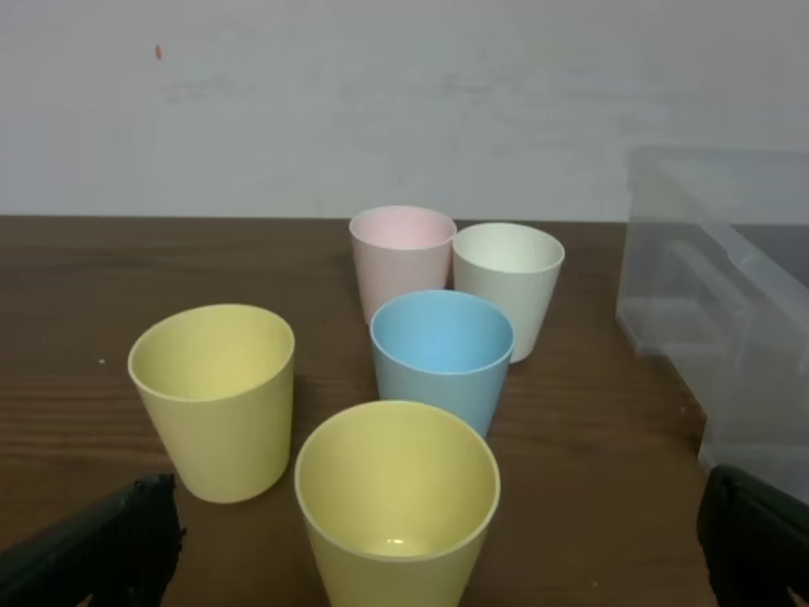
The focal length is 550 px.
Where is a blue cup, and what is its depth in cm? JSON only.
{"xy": [442, 329], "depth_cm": 32.0}
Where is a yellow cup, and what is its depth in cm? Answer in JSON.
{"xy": [213, 356], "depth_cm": 29.3}
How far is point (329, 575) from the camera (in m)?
0.20
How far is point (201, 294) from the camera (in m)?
0.46
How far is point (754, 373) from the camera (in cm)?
27.8
